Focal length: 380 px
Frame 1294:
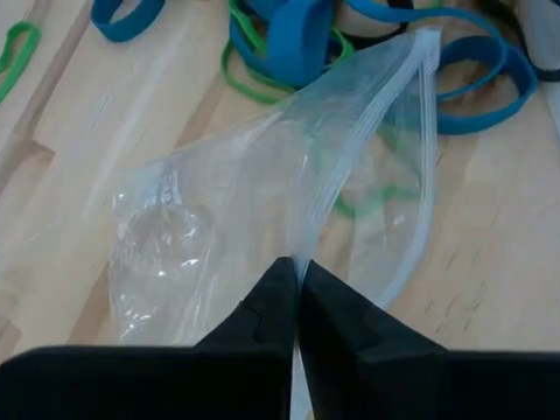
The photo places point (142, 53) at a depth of 23 cm.
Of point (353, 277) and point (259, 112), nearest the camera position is point (353, 277).
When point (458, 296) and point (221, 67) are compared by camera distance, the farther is point (221, 67).
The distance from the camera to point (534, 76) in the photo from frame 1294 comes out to 17 cm.
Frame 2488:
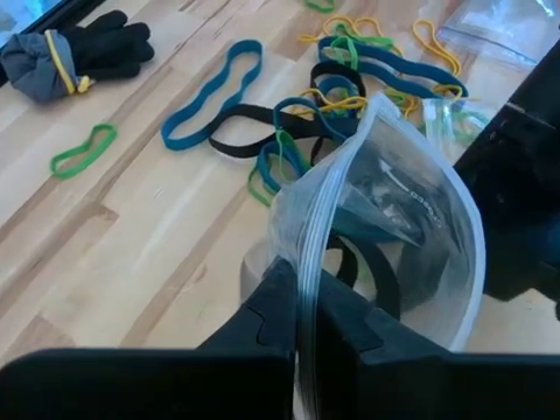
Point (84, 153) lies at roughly 36 cm from the camera.
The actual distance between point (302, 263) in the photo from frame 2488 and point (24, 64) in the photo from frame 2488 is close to 41 cm.
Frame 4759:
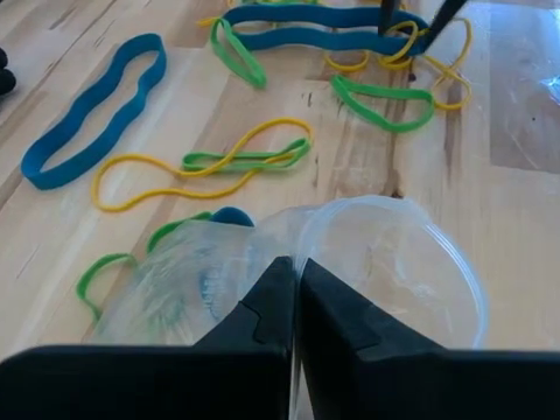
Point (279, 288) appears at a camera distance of 8 cm.
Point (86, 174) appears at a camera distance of 25 cm.
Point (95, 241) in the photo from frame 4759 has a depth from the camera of 22 cm.
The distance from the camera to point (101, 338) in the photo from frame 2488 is 28 cm.
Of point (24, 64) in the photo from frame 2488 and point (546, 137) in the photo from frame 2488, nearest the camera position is point (546, 137) in the photo from frame 2488.
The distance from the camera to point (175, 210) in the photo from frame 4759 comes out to 23 cm.
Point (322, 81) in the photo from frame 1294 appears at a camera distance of 19 cm.
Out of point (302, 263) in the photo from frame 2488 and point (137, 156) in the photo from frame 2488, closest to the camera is point (302, 263) in the photo from frame 2488.
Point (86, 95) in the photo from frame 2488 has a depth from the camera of 39 cm.
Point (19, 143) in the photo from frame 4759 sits 27 cm from the camera.
